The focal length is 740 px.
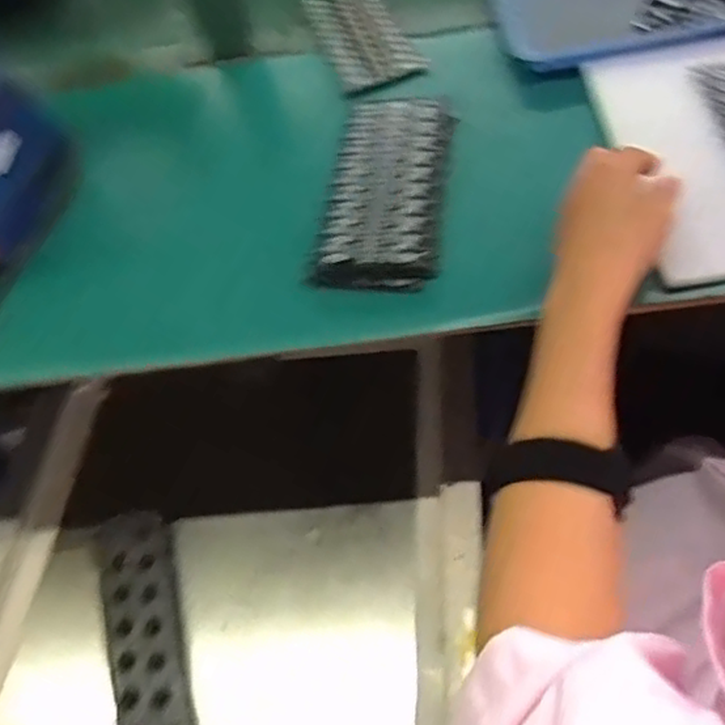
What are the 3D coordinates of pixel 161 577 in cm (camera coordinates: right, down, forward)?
(-15.3, 16.2, 61.8)

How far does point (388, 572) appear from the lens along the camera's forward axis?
0.59 meters

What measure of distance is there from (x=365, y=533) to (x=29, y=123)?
419 mm

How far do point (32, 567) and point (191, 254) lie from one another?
28.8 cm

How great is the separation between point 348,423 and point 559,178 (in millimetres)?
320

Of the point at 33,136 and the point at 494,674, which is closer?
the point at 494,674

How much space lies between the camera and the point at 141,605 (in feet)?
1.99

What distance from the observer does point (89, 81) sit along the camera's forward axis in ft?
2.46

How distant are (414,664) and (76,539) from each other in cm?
32.0

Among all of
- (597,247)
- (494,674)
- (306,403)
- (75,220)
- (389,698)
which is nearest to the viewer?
(494,674)

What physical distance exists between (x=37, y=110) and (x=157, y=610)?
0.40 meters

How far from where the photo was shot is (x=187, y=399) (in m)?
0.70

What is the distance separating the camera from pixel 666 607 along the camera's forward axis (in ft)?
1.62

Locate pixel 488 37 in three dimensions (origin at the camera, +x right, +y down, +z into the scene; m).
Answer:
(0.109, -0.281, 0.599)

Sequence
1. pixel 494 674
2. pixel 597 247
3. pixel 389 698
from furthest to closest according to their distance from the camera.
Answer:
1. pixel 389 698
2. pixel 597 247
3. pixel 494 674

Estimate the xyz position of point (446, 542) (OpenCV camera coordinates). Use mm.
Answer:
(67, 134, 588)

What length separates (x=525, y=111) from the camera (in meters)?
0.55

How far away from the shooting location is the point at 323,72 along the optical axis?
2.044ft

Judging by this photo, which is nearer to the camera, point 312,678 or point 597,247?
point 597,247

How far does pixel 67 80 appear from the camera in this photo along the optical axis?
760mm

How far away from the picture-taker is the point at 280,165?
61.9 cm

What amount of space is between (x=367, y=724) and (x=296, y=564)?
0.407 ft

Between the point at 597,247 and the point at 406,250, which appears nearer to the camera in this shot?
the point at 597,247
